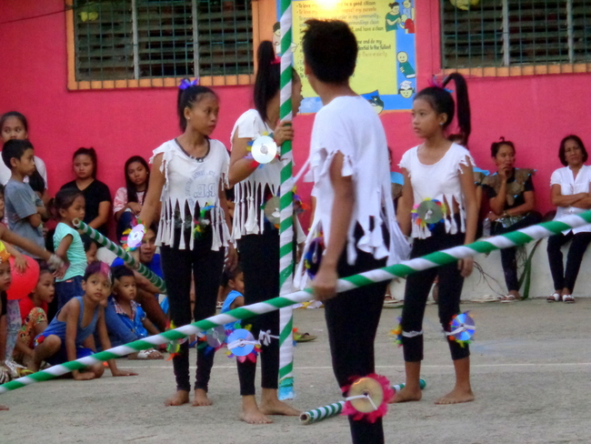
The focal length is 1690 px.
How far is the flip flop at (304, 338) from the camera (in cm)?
1525.0
